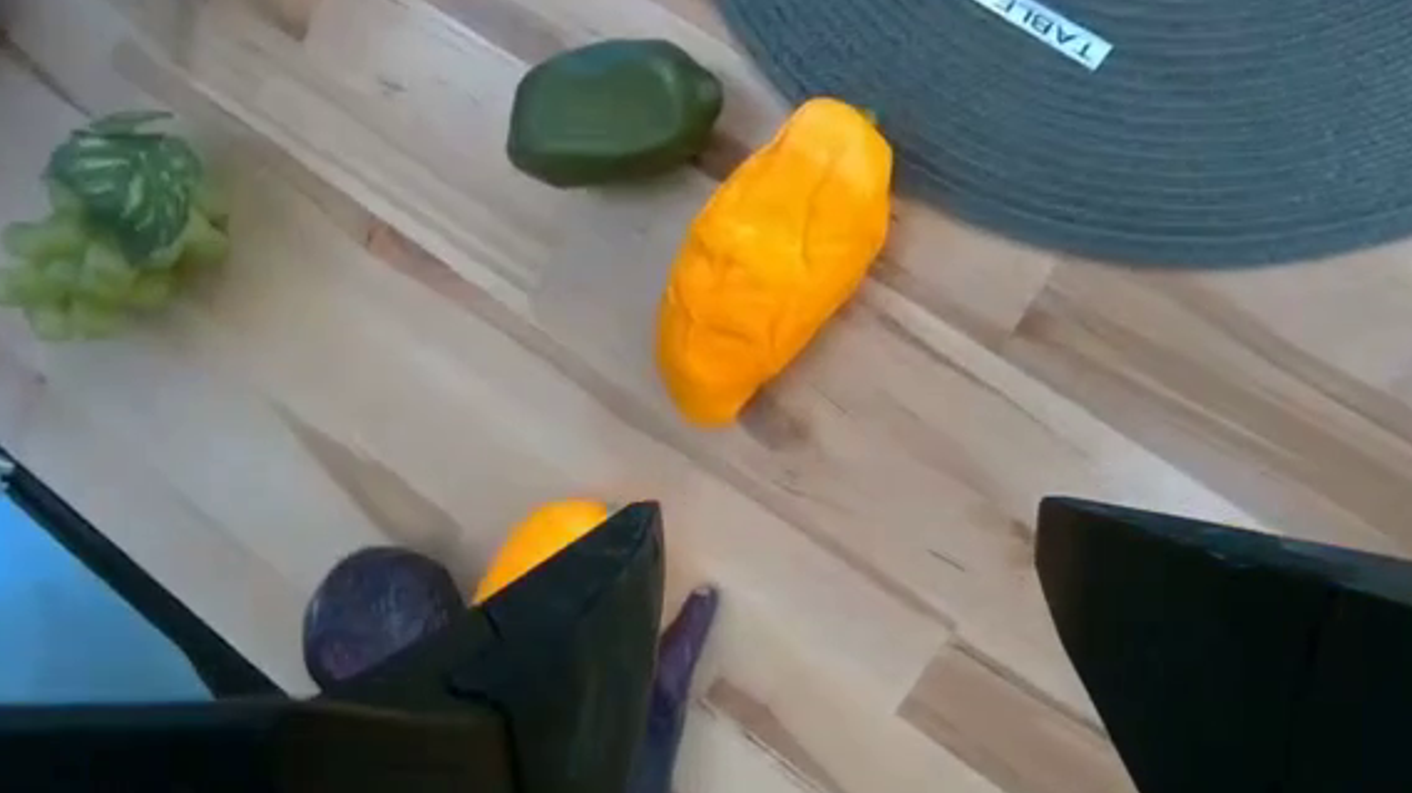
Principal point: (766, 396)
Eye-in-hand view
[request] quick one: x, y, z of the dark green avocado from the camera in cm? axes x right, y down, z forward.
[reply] -5.6, -9.4, 26.6
